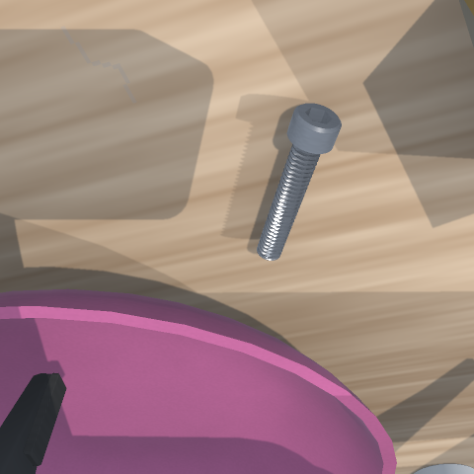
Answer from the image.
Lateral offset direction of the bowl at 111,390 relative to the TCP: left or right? left
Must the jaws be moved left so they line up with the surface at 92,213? yes
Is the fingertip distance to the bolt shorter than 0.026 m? no
